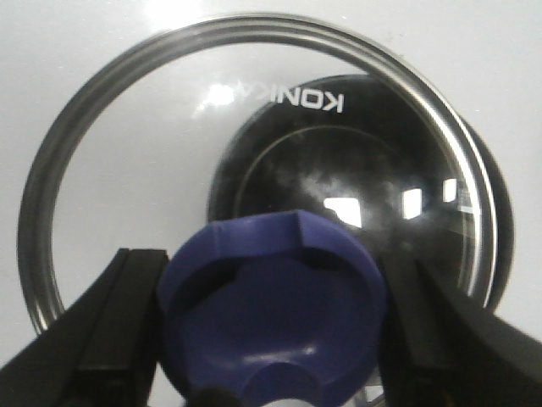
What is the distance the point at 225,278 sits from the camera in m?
0.094

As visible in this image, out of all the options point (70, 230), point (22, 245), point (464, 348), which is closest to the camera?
point (464, 348)

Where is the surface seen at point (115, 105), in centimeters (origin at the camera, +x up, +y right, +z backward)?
(6.1, -12.0, -32.1)

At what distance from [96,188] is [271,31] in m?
0.198

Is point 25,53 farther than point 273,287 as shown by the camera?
Yes

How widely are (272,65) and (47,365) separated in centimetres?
28.4

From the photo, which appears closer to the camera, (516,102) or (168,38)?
(168,38)

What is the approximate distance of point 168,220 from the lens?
0.317 m

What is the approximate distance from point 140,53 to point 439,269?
0.178m

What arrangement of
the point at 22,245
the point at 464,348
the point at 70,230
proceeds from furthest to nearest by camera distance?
the point at 70,230 > the point at 22,245 > the point at 464,348

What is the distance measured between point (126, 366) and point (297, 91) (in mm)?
202

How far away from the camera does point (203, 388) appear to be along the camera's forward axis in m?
0.062

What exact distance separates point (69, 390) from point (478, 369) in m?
0.070

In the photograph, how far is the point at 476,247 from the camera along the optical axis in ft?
0.695

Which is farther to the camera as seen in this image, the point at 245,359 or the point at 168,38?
the point at 168,38

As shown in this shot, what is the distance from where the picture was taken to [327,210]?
24.7 cm

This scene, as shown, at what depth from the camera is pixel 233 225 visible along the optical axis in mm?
93

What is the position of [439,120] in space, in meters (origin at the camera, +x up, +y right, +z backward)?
(0.033, 0.086, -0.213)

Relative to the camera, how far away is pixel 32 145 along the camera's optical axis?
0.317 m

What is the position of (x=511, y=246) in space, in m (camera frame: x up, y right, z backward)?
(-0.032, 0.123, -0.215)

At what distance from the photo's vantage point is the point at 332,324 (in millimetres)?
96

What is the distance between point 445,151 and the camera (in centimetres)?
21.7

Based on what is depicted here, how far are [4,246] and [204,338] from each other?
0.286m
